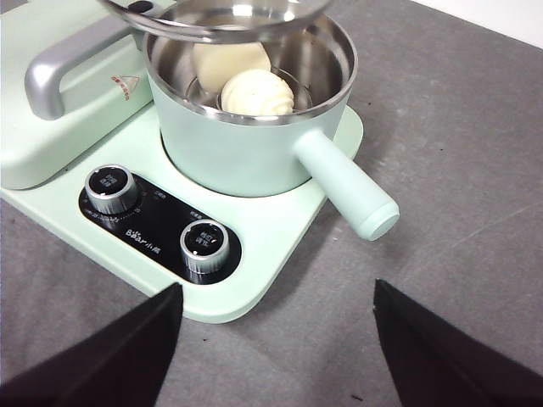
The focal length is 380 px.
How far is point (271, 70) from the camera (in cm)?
35.1
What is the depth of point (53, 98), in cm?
27.8
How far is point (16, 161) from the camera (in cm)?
27.0
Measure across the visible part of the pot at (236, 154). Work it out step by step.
Real size ≈ 13.8 cm
Edges: (170, 156), (340, 118)
Apparent size = √((340 - 170)² + (156 - 118)²) = 174 px
